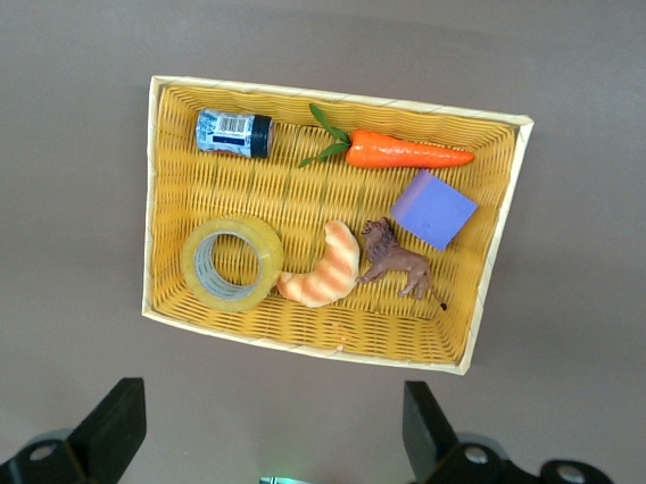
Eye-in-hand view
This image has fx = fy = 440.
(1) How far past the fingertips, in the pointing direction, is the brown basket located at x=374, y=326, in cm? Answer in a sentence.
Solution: Moving straight along its axis, the tool tip reaches the level of the brown basket located at x=374, y=326 after 36.2 cm.
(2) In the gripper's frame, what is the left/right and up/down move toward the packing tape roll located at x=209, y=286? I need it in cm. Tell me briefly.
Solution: Go 10.1 cm left and 4.7 cm down.
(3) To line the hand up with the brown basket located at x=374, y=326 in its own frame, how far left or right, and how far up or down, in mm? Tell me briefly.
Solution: It's 96 mm right and 99 mm down.
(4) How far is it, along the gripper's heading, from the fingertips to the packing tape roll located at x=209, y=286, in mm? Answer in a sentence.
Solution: Projected onto the approach axis, the distance from the fingertips to the packing tape roll located at x=209, y=286 comes to 354 mm.
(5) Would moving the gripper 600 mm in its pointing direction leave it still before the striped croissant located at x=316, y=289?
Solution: no
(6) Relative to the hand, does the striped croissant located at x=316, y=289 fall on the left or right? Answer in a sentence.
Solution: To reach the striped croissant located at x=316, y=289, the hand has to go right.
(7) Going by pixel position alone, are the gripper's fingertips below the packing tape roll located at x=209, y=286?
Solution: Yes.
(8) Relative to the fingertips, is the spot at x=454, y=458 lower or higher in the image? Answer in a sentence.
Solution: In the image, the spot at x=454, y=458 appears lower than the fingertips.
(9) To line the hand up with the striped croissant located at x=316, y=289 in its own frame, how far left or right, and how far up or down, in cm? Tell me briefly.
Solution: Shift 2.5 cm right and 5.0 cm down.
